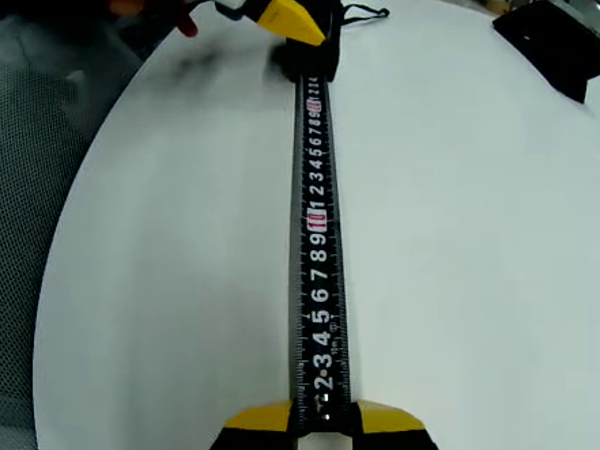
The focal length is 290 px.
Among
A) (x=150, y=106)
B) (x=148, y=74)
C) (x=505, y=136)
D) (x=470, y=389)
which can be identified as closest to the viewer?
(x=470, y=389)

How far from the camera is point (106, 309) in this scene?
0.475 feet

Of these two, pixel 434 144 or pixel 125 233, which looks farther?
pixel 434 144

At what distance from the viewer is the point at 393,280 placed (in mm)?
145

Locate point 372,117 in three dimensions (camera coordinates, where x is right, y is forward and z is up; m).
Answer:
(0.054, 0.207, 0.084)

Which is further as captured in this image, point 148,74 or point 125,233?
point 148,74

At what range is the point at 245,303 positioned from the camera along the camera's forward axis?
0.470 ft

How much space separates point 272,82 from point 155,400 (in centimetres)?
25.4

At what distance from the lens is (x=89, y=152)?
21.9 centimetres

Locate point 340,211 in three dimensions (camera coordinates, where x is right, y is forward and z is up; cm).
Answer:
(2.4, 16.7, 0.8)

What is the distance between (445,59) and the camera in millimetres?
266

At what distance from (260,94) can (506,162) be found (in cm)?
21.0

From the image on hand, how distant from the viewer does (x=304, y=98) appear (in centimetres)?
20.2

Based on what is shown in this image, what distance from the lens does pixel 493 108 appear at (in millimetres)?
222

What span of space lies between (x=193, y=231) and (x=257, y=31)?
28.6 centimetres

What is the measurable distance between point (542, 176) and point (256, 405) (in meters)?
0.272

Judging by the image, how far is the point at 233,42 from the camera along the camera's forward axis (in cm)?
29.2

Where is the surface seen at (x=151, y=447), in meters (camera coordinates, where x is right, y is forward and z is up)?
(-0.084, 0.105, -0.115)

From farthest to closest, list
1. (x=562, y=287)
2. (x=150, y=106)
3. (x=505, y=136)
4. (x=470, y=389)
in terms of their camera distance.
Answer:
(x=150, y=106), (x=505, y=136), (x=562, y=287), (x=470, y=389)

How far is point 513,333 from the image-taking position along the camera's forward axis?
4.91 inches

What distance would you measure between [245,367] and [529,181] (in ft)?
0.801

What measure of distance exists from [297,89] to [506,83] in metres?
0.256

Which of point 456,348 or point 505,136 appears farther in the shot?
point 505,136
